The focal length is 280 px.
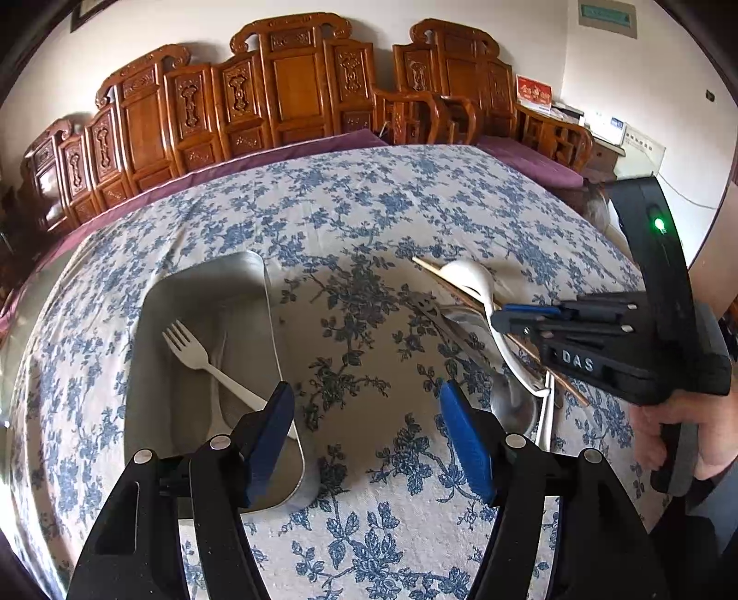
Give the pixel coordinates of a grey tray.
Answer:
(258, 277)

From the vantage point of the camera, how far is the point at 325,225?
0.355 meters

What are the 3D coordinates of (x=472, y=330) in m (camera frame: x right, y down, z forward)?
(0.092, 0.015, 0.242)

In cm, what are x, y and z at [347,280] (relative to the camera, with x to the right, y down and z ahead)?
(-2.2, -3.4, 28.6)

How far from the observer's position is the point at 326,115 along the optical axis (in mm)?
991

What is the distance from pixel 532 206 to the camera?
41.2 cm

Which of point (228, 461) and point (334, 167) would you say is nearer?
point (228, 461)

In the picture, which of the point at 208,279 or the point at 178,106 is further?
the point at 178,106

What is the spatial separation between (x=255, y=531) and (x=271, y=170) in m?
0.592

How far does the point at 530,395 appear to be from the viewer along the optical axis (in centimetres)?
19.7

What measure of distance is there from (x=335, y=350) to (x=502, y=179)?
495mm

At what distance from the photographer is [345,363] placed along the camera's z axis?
0.223m

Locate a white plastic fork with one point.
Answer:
[199, 356]

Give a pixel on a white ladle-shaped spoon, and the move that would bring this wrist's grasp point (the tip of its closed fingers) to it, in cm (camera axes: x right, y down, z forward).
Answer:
(471, 277), offset (9.4, -6.8, 11.6)

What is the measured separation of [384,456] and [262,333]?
0.481 ft

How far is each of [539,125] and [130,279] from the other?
1.686m

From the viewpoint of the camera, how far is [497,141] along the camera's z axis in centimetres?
106.3

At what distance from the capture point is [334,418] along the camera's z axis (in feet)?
0.633

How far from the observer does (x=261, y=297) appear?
264mm

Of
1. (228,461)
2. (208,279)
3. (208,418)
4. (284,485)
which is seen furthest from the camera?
(208,279)
